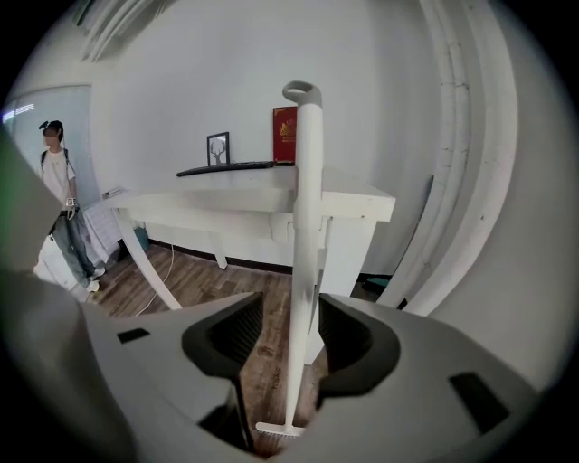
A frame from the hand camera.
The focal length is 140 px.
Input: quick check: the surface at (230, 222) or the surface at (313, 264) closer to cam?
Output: The surface at (313, 264), by the look of it.
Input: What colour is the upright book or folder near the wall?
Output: Dark red
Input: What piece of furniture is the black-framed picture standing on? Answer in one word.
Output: Table
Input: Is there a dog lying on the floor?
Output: No, there is no dog on the floor.
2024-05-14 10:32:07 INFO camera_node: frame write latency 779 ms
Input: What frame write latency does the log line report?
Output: 779 ms
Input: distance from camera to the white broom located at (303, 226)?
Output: Roughly 9.7cm from the viewpoint.
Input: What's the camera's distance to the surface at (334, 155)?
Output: Maybe 57.7cm.
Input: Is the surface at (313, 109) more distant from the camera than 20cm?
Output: no
